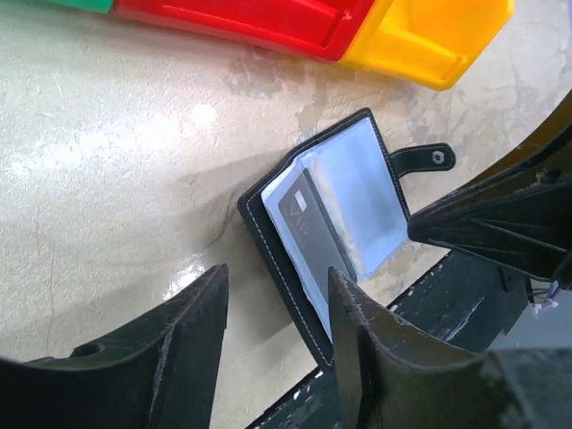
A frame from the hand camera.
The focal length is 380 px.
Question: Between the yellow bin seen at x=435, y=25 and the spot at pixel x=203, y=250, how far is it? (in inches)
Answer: Best guess: 9.5 inches.

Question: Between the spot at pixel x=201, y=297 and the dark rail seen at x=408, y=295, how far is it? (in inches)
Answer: Best guess: 9.1 inches.

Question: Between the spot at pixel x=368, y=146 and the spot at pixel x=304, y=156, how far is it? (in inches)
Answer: Best guess: 2.3 inches.

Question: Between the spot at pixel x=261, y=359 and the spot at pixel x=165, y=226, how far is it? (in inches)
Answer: Best guess: 3.8 inches.

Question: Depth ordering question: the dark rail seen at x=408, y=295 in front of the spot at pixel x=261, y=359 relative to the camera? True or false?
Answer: false

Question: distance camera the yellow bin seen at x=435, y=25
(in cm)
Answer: It's 27.8 centimetres away.

